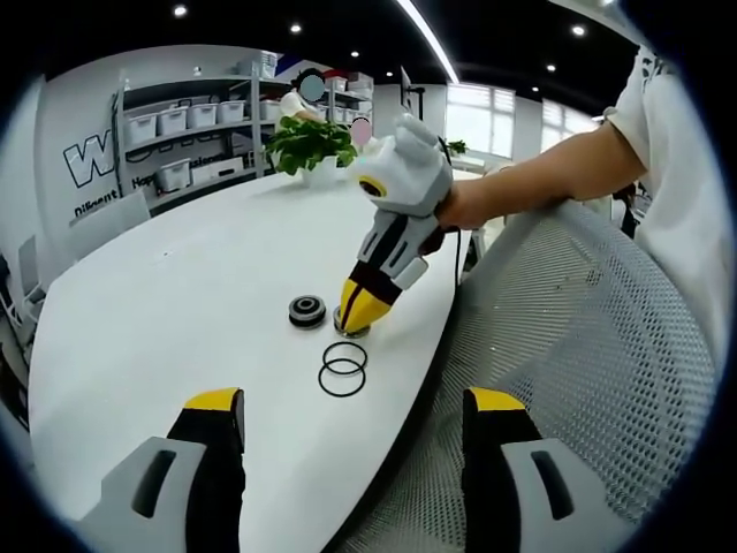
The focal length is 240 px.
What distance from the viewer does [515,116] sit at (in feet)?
12.373

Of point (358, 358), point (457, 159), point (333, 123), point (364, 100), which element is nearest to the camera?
point (358, 358)

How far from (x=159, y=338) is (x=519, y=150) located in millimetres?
6317

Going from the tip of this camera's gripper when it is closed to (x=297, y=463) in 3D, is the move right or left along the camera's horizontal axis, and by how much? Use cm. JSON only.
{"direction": "left", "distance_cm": 5.2}

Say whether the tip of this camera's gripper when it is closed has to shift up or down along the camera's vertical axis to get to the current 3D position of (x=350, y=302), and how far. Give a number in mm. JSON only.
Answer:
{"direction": "up", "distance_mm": 38}

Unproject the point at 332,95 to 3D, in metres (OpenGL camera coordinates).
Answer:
(-0.449, 2.843, -2.906)

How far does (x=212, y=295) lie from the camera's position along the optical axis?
0.317 meters

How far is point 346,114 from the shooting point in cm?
337.0

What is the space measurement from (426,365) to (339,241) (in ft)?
1.025

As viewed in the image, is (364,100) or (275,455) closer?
(275,455)

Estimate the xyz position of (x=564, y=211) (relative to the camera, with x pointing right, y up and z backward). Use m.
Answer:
(0.229, 0.079, -0.195)

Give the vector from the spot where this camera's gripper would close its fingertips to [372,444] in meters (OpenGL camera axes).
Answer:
(0.005, -0.069, -0.045)

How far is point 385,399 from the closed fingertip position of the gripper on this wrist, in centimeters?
9.5

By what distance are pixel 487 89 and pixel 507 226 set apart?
20.004 ft

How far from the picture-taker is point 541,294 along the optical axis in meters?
0.179

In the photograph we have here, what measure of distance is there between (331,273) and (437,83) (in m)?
6.321

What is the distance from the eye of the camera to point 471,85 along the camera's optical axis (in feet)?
12.506

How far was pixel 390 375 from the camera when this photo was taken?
0.219 meters

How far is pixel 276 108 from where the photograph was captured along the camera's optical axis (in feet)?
7.121

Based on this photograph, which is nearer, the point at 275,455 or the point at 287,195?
the point at 275,455

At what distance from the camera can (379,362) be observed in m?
0.232

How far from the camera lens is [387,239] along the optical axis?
0.240m

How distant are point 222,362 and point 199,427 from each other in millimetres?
180

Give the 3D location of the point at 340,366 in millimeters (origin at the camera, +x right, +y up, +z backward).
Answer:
(-21, -83, -227)

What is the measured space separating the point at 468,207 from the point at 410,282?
0.095 metres

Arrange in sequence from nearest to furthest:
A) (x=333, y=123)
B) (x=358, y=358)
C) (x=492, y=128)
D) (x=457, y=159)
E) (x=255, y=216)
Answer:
1. (x=358, y=358)
2. (x=255, y=216)
3. (x=333, y=123)
4. (x=457, y=159)
5. (x=492, y=128)

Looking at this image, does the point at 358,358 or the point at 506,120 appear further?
the point at 506,120
